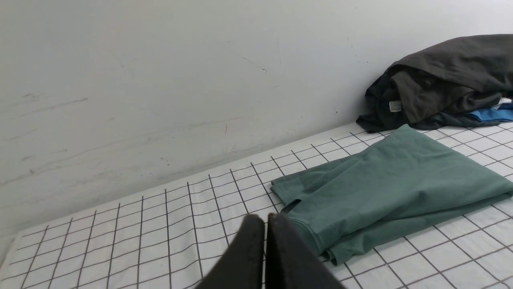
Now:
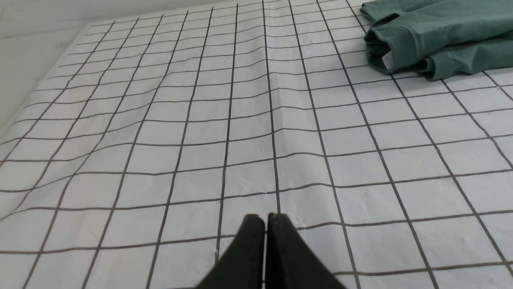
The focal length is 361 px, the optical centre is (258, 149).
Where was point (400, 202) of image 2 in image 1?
out of view
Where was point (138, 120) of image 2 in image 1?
out of view
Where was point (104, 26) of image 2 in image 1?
[36, 235]
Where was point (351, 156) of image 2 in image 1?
out of view
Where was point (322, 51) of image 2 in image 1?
hidden
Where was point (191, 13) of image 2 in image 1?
[123, 205]
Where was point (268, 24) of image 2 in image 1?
[195, 213]
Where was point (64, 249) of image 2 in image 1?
out of view
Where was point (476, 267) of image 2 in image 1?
out of view
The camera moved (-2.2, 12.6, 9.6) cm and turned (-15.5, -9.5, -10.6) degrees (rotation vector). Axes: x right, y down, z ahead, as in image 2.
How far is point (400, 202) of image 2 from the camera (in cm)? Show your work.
Same point in image 1: out of view, so can't triangulate
Estimated depth ~ 28.6 cm
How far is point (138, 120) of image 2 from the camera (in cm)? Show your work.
Same point in image 1: out of view, so can't triangulate
Estimated depth ~ 42.3 cm
